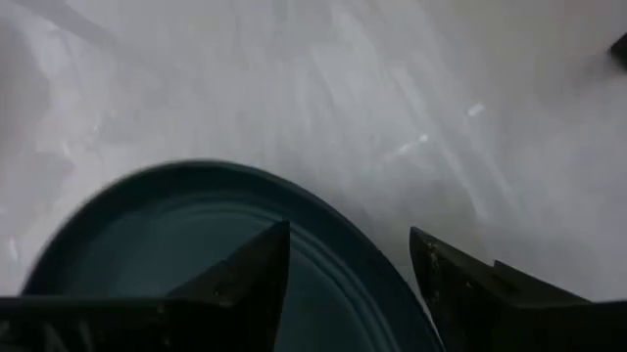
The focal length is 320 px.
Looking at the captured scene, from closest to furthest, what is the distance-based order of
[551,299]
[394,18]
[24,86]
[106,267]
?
[551,299]
[394,18]
[106,267]
[24,86]

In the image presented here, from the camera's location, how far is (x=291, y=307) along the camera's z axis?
5.39 inches

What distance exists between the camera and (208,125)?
0.171m

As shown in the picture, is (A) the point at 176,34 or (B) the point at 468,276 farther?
(A) the point at 176,34

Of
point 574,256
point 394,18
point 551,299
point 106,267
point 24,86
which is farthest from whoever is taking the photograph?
point 24,86

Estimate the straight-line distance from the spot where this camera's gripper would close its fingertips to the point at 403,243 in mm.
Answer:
38

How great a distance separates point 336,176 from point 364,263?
4.1cm

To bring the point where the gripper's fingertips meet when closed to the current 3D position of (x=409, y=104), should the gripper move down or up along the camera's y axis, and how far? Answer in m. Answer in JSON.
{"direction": "up", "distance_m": 0.051}

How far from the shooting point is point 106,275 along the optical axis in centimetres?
16.6

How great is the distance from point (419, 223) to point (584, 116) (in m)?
0.074

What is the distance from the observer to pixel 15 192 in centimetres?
21.3

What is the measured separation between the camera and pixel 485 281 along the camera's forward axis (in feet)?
0.212

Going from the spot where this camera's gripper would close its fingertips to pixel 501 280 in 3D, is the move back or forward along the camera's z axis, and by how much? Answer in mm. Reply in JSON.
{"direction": "back", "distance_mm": 45}

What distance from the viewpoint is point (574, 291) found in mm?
114

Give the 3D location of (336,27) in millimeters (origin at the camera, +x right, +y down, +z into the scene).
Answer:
(11, -74, 155)

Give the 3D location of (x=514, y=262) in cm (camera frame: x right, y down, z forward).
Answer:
(7.7, 3.3, 12.1)

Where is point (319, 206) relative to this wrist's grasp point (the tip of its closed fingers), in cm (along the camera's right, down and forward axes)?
(-0.8, -0.5, 3.2)

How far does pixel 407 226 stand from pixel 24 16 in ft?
0.999

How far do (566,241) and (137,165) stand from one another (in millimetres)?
210

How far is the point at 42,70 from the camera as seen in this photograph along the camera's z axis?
219 millimetres

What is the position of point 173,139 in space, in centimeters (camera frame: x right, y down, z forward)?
(-7.9, -2.1, 17.7)

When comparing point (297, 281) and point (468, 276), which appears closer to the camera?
point (468, 276)

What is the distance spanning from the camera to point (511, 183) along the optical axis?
0.408 ft

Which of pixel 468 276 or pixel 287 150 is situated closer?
pixel 468 276

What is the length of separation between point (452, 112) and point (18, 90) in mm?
287

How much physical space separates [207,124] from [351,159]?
82 millimetres

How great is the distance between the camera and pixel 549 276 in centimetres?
11.7
